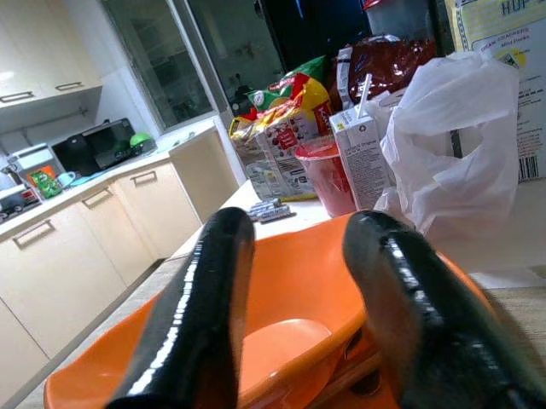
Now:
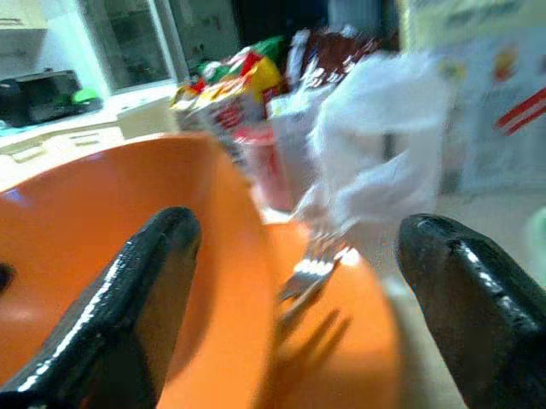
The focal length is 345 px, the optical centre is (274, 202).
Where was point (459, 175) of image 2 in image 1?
[533, 163]
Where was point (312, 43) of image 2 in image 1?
[356, 57]
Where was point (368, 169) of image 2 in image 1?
[442, 167]
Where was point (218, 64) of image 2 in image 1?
[266, 90]
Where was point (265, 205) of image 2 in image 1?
[332, 218]
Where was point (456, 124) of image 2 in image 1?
[525, 111]
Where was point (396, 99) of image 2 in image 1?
[461, 96]
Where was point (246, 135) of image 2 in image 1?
[306, 153]
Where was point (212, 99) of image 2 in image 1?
[268, 123]
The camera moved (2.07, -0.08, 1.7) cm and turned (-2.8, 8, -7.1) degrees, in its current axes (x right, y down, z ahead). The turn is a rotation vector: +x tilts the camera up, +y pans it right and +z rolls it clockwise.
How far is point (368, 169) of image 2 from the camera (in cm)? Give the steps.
Same point in image 1: (442, 167)
Lens distortion: small
With the camera's turn undone = (442, 167) rotated by (2.8, -8, 7.1) degrees = (390, 169)
Disparity in x = 390 − 368 = 22 px
Pixels from centre = 390 − 274 = 116 px
Depth = (focal length × move right − pixels from centre × move ahead) ÷ disparity = (345 × 2.07 − 116 × 1.7) ÷ 22 = (714.15 − 197.2) ÷ 22 = 516.95 ÷ 22 = 23.5 cm
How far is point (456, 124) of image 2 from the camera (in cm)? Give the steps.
Same point in image 1: (525, 111)
Lens distortion: small
With the camera's turn undone = (525, 111) rotated by (2.8, -8, 7.1) degrees = (469, 128)
Disparity in x = 469 − 456 = 13 px
Pixels from centre = 469 − 274 = 195 px
Depth = (focal length × move right − pixels from centre × move ahead) ÷ disparity = (345 × 2.07 − 195 × 1.7) ÷ 13 = (714.15 − 331.5) ÷ 13 = 382.65 ÷ 13 = 29.4 cm
